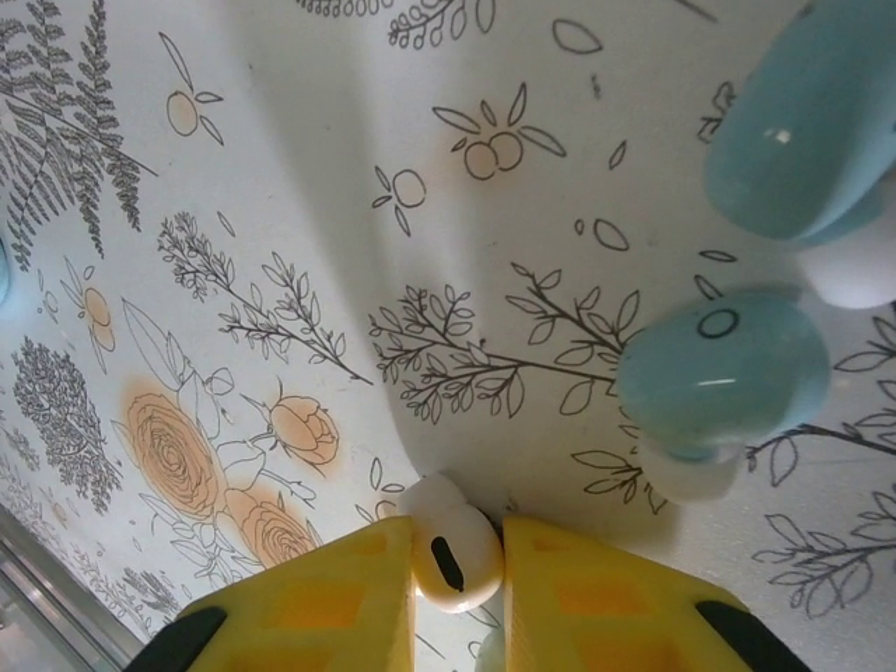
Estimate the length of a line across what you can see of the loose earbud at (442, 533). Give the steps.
Actual span ~ 2.2 cm
Edges: (417, 483), (478, 604)
Span in the image = sqrt((478 - 417)**2 + (604 - 483)**2) = 136 px
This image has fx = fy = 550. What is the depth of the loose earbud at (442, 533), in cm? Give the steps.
Distance = focal length * actual span / span in the image = 550 * 2.2 / 136 = 8.9 cm
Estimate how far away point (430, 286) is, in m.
0.086
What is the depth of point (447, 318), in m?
0.086
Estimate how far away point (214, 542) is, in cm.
15.0
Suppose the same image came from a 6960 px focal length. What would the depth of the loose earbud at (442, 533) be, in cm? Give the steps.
Distance = focal length * actual span / span in the image = 6960 * 2.2 / 136 = 112.6 cm
